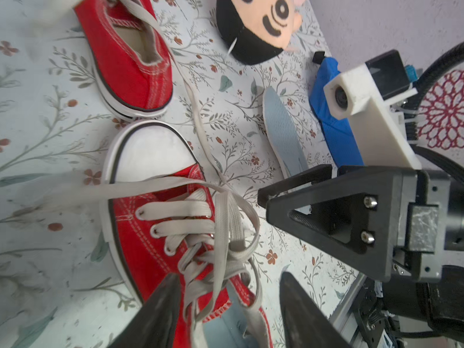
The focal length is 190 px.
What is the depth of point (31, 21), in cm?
16.1
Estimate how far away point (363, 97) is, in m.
0.133
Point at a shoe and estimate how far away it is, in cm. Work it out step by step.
Pixel: (132, 68)
Edge pixels: (93, 66), (166, 44)
Apparent size = sqrt((166 - 93)**2 + (66 - 44)**2) = 76 px
True size ~ 6.2 cm
Depth = focal length * true size / apparent size = 190 * 6.2 / 76 = 15.5 cm
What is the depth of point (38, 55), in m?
0.158
